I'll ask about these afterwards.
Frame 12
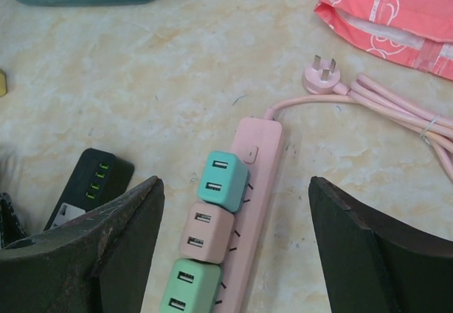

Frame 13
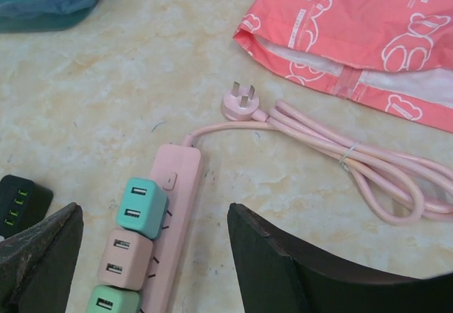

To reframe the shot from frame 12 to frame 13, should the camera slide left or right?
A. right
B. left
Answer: A. right
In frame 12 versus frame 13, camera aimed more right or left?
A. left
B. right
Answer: A. left
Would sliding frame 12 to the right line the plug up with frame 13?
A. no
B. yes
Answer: A. no
